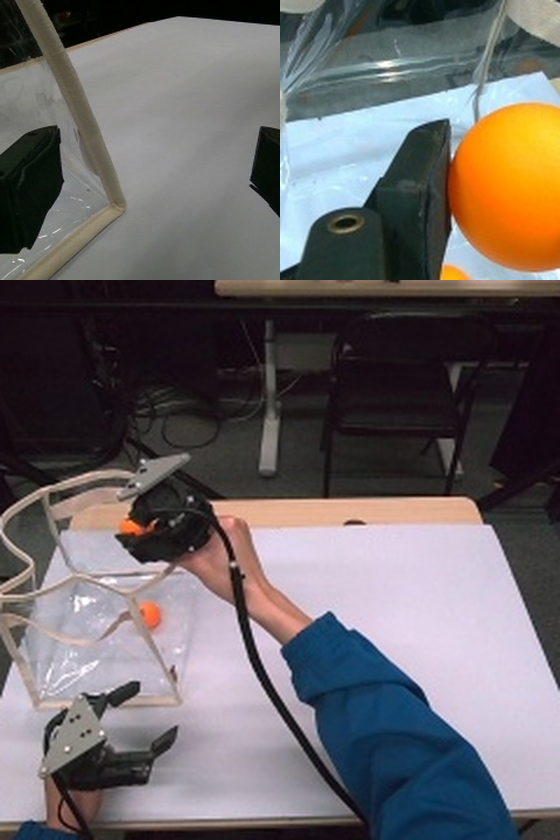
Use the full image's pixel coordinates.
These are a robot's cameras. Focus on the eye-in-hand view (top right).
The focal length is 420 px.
nearer item, the point at column 463, row 92 vs the point at column 379, row 82	The point at column 379, row 82
more remote of the point at column 479, row 61 and the point at column 397, row 122	The point at column 397, row 122
the point at column 499, row 31 camera depth	11.2 inches
point-to-point distance the point at column 477, row 96–the point at column 379, row 82	3.3 inches
